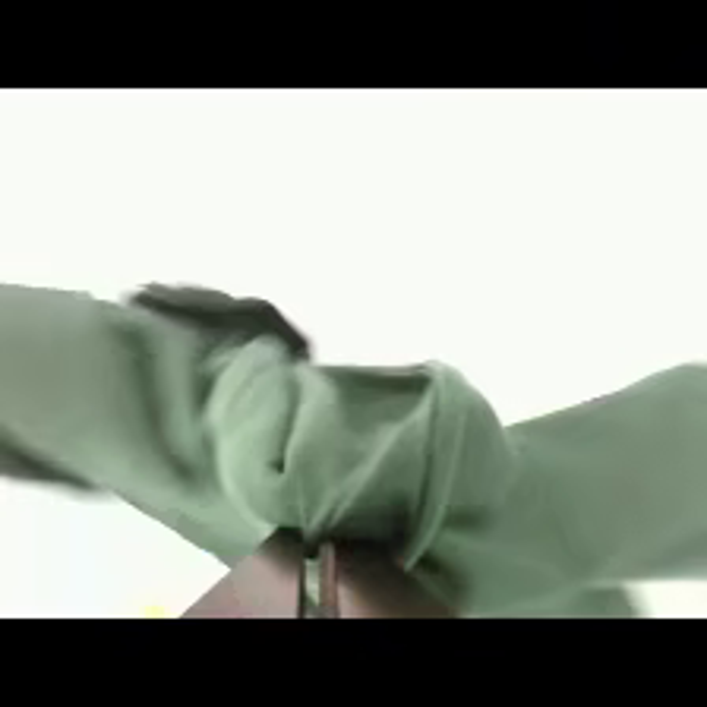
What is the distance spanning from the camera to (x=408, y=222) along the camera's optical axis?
462 mm

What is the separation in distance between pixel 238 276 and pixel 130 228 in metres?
0.144

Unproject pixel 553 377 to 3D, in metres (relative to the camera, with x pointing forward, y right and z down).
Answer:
(0.408, 0.139, -0.009)

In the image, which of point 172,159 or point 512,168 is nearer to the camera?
point 512,168

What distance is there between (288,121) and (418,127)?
112mm

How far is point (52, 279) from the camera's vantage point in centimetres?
69.2

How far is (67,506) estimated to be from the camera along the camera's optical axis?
0.650 m

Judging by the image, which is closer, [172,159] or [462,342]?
[462,342]

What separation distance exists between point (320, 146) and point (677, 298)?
0.841 ft

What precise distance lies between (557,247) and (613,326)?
5.4 centimetres

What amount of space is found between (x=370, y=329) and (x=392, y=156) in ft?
0.370

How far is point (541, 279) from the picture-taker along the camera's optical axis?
41.1 centimetres

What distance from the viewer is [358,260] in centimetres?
48.6

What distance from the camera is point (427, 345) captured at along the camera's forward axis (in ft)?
1.491

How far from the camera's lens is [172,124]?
612 mm

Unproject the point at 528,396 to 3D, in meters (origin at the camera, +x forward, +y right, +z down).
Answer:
(0.417, 0.128, 0.002)

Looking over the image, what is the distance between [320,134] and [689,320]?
0.271 meters

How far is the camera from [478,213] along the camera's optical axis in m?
0.433

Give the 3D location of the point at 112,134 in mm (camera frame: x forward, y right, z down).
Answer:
(655, -176, -234)

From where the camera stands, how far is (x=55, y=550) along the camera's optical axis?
2.163 feet

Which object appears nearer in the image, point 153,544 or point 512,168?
point 512,168
